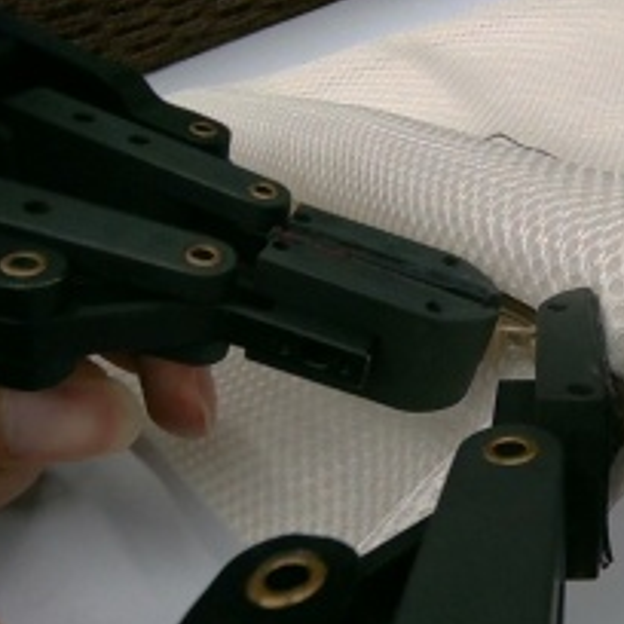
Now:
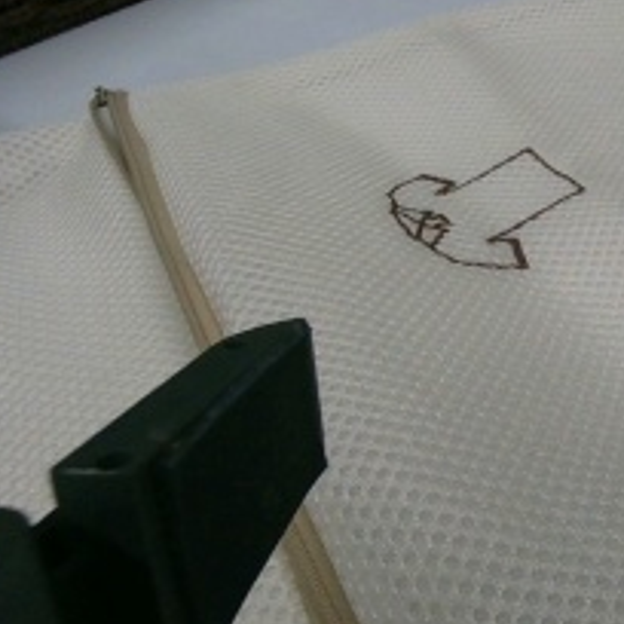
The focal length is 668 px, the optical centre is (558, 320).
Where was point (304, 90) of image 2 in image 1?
[465, 116]
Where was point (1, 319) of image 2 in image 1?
hidden
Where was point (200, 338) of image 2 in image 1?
hidden
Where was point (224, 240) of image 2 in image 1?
hidden
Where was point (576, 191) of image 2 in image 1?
out of view
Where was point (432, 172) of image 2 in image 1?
hidden
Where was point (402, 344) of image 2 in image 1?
hidden
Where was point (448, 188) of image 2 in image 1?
hidden
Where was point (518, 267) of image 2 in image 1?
out of view
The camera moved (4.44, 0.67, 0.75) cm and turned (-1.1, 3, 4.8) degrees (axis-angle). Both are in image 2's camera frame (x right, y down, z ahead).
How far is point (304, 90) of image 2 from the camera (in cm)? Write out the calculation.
Match in image 1: (465, 116)
Lens distortion: small
Corrected for the turn = (465, 116) rotated by (1.1, -3, -4.8) degrees = (411, 110)
Shift in x = 411 − 304 = 107 px
Pixels from centre = 411 − 558 = -147 px
Depth = (focal length × move right − pixels from centre × move ahead) / shift = (668 × 4.44 − (-147) × 0.75) / 107 = (2965.92 − (-110.25)) / 107 = 3076.17 / 107 = 28.7 cm
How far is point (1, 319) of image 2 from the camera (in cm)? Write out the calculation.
Match in image 1: hidden, so can't triangulate
Depth ≈ 19.8 cm
